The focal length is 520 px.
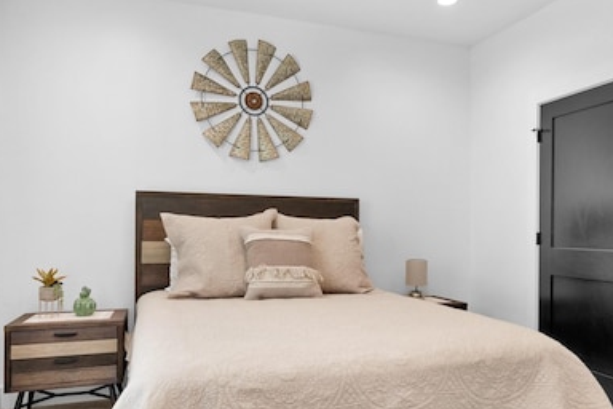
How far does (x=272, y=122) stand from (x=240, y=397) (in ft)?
9.02

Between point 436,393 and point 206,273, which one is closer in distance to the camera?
point 436,393

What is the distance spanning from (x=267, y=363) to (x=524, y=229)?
2831 mm

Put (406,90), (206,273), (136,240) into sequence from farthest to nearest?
(406,90) > (136,240) > (206,273)

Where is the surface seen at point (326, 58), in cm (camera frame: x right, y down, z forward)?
(16, -111, 409)

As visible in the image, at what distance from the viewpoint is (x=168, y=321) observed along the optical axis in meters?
2.17

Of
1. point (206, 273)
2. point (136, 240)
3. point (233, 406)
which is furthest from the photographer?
point (136, 240)

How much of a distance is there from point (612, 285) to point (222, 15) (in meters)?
3.15

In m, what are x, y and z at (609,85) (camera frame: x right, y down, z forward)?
(1.82, -0.71, 3.12)

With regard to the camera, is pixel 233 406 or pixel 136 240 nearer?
pixel 233 406

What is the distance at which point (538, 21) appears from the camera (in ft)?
12.2

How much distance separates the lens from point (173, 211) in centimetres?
358

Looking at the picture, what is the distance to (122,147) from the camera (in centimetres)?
360

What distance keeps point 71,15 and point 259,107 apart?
1319 mm

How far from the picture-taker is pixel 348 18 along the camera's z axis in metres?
3.97

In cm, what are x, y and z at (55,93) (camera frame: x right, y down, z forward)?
(-160, -70, 351)

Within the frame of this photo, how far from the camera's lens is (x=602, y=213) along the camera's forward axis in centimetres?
310

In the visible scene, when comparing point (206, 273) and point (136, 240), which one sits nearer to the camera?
point (206, 273)

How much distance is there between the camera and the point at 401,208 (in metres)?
4.21

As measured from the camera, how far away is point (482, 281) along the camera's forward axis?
415 cm

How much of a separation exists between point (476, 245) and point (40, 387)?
3252 millimetres

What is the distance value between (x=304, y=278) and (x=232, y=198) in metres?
1.04

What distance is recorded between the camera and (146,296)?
3207 millimetres
